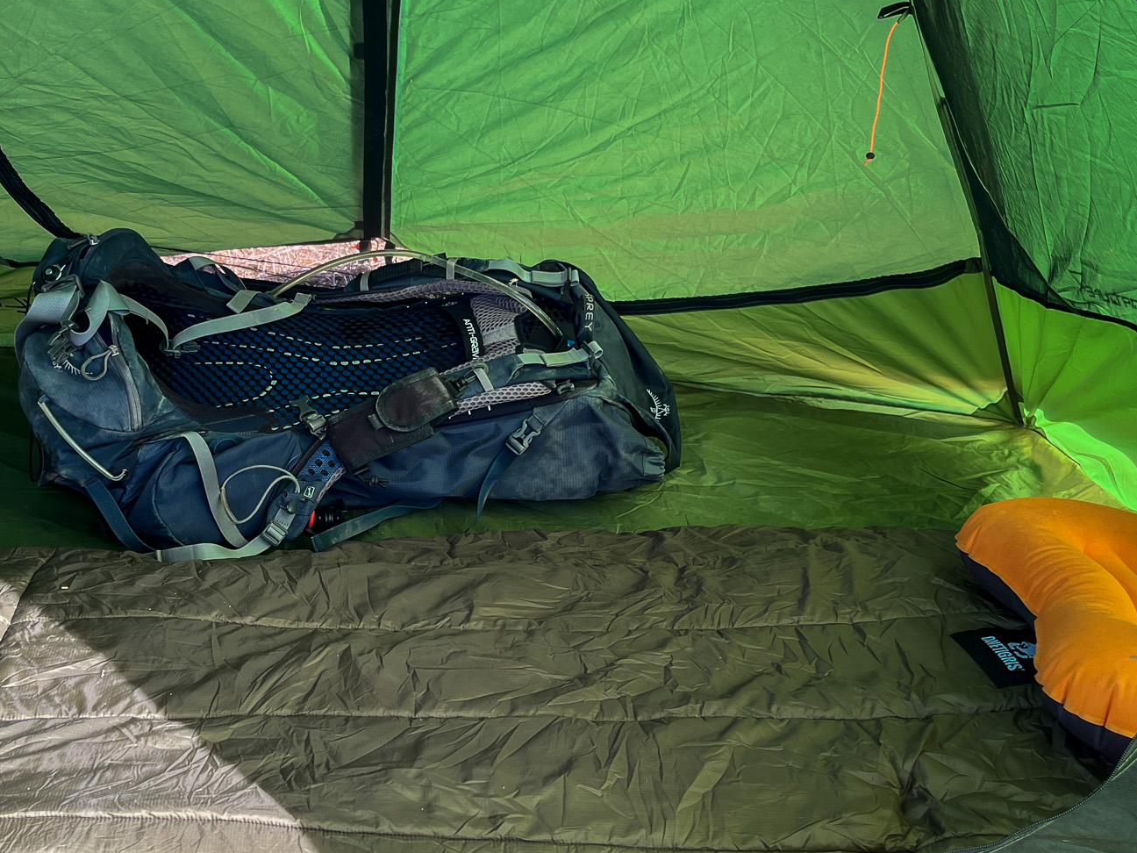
1. The blue backpack at (325, 396): how long? Answer in meters.
0.68 metres.
2. Check the length of the orange cord loop at (883, 60). Answer in meters.
0.18 metres.
3. i wonder if the blue backpack at (325, 396) is wider than 0.6 metres
(yes/no)
No.
